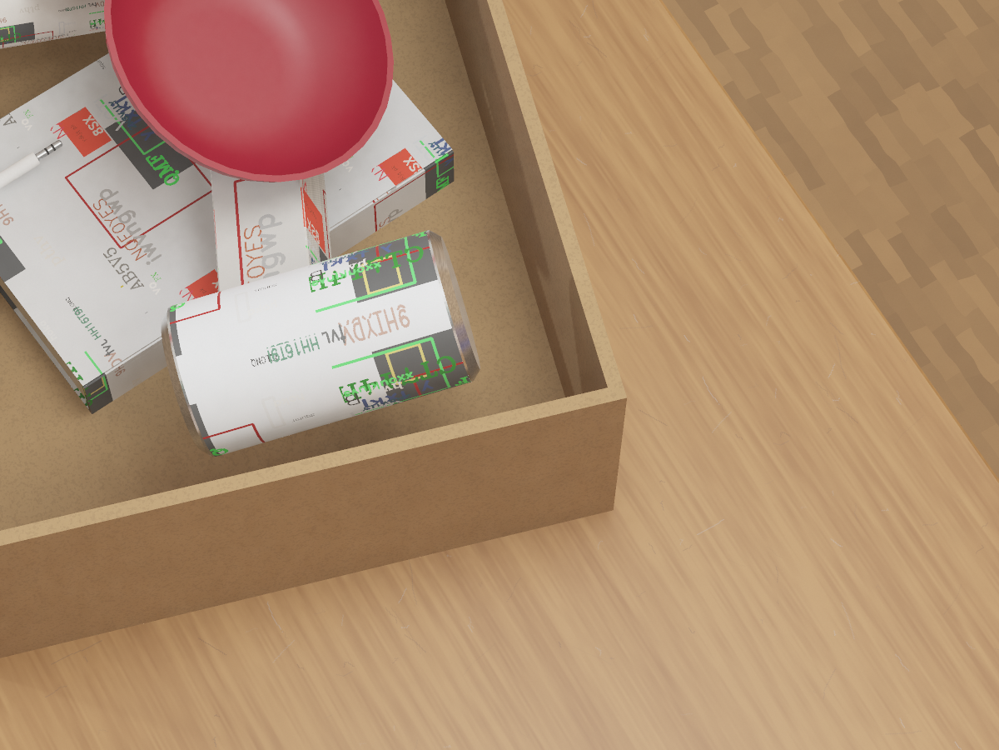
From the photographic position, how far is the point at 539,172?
3.901 ft

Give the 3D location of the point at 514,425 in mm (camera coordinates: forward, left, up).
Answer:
(1133, -6, -21)

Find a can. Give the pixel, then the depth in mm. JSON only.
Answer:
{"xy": [319, 344], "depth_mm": 1112}

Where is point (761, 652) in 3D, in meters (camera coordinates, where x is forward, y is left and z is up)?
(1.216, -0.117, -0.124)

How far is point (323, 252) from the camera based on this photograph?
48.46 inches

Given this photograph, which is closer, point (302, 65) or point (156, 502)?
point (156, 502)

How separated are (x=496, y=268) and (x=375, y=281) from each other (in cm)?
18.7

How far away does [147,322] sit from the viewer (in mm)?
1249

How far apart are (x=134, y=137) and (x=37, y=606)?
0.804ft

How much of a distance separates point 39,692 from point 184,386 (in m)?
0.179

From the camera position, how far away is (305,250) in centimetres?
120.6

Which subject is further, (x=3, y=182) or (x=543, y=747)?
(x=3, y=182)

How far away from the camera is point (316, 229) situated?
1.229 metres

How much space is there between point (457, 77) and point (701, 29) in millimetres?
826

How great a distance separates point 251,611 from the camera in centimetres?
122.2

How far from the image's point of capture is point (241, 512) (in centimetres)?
113.9

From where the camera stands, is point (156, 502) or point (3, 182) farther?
point (3, 182)

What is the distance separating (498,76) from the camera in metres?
1.242
